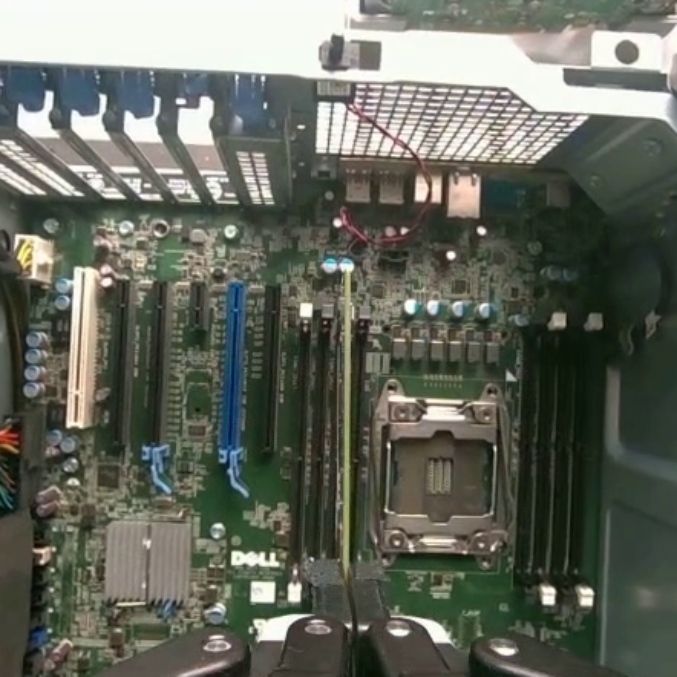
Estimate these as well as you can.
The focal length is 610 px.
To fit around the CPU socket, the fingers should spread 7.5 cm.
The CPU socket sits 33.4 cm from the camera.
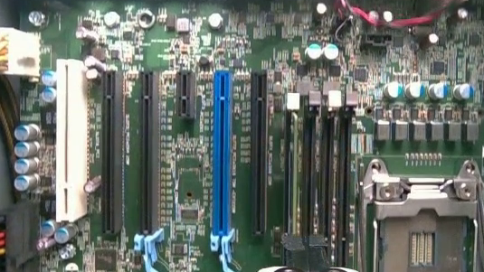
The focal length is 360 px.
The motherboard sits 20.5 cm from the camera.
